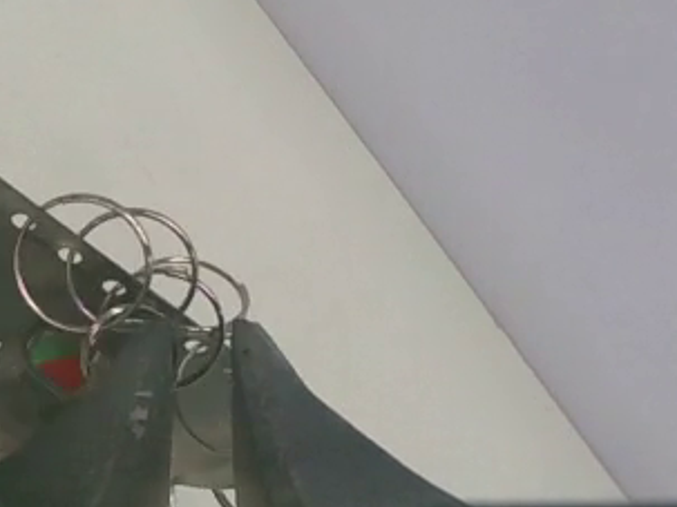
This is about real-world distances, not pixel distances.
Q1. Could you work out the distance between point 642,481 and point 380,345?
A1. 29.3 centimetres

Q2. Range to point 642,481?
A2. 79.5 centimetres

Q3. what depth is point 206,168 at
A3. 62.0 centimetres

